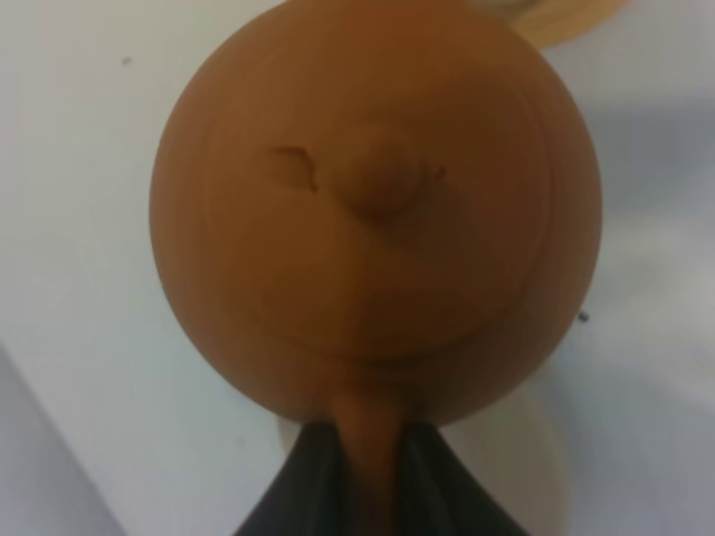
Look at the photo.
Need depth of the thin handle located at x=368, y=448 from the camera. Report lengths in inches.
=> 3.8 inches
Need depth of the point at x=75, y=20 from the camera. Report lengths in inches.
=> 9.6 inches
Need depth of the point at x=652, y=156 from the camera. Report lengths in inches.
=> 6.5 inches
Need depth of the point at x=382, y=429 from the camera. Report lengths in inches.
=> 3.9 inches
